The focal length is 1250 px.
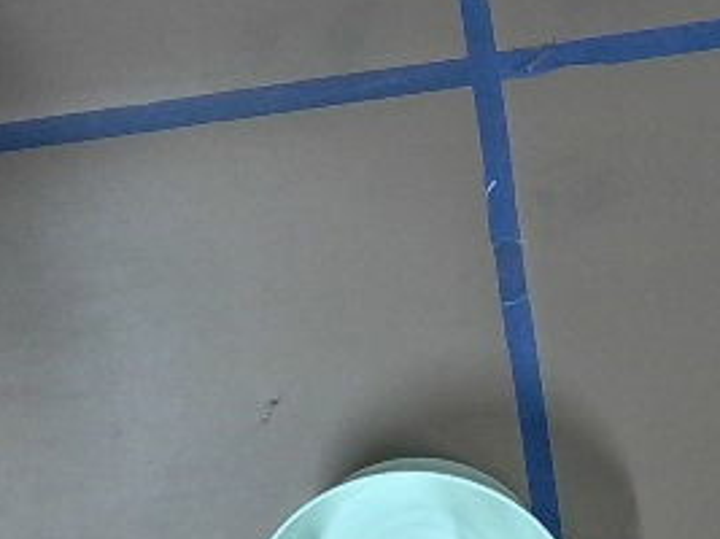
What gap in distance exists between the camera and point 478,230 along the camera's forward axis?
17.50 inches

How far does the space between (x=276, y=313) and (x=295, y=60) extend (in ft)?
0.298

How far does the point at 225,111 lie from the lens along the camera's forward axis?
0.445 meters

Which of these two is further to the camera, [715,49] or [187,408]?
[187,408]

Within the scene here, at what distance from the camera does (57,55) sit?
44.8cm

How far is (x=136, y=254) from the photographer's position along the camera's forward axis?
18.11 inches

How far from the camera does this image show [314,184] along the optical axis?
44.7 centimetres

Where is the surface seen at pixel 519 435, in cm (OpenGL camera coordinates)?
(5.8, -6.1, -45.9)

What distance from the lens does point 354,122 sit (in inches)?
17.37

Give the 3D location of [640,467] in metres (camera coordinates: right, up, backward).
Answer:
(0.104, -0.074, -0.457)

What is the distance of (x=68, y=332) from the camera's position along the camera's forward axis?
1.538 feet

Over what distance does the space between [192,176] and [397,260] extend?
77 millimetres

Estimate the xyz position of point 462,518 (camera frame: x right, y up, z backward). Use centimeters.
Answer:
(3.8, -9.3, -46.4)

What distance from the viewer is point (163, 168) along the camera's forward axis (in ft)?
1.483

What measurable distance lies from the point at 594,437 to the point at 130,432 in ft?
0.559

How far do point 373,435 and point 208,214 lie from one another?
10.0 centimetres

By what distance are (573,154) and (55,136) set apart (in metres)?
0.181

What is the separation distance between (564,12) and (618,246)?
0.085 metres

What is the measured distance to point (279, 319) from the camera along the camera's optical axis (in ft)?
1.506
